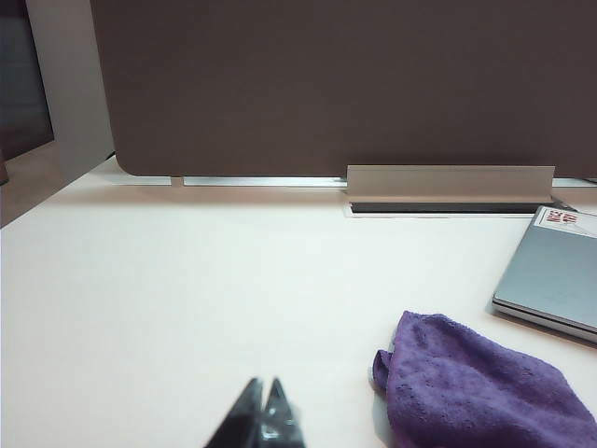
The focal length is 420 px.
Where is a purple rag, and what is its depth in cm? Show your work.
Position in the image: (461, 391)
Endpoints: (374, 379), (564, 379)
Size in the image = 564 - 374 = 190 px
Real size ≈ 13.7 cm
Distance from the camera = focal length × real size / size in the image = 420 × 13.7 / 190 = 30.3 cm
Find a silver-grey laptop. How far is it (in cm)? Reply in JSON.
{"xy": [548, 284], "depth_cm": 44.8}
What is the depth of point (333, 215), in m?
0.679
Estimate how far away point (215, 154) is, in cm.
77.0
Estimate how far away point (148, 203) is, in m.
0.722
